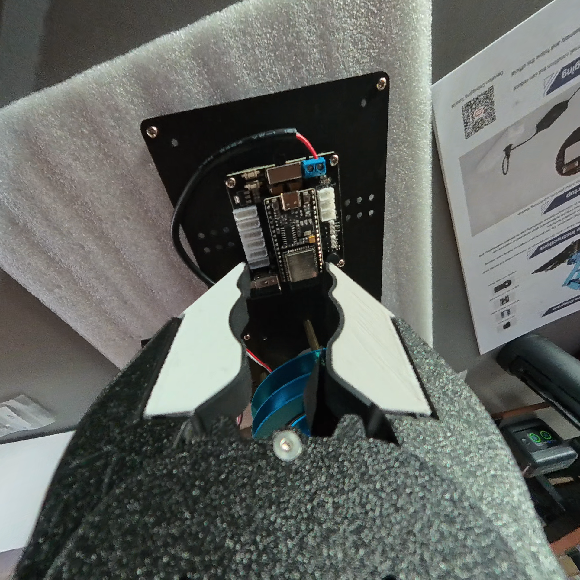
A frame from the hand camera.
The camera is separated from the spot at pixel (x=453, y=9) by 4.9in.
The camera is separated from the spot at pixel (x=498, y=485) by 1.9in.
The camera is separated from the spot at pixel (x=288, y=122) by 5.1in.
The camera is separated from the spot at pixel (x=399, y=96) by 5.5in.
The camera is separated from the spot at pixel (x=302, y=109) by 5.0in.
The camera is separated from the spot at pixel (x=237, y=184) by 5.0in.
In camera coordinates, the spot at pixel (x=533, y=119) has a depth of 6.3in.
